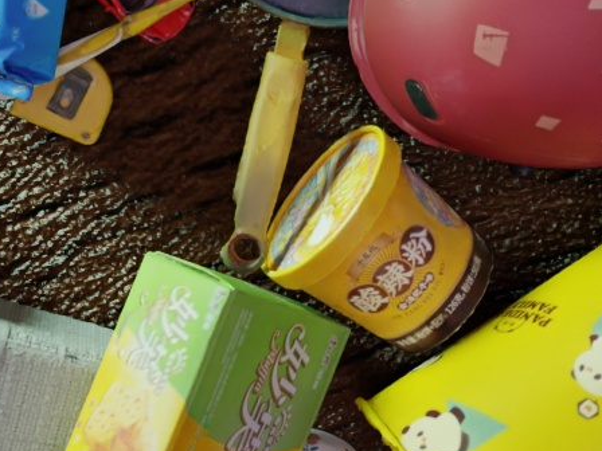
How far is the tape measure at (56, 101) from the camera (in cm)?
79.0
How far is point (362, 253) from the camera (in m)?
0.749
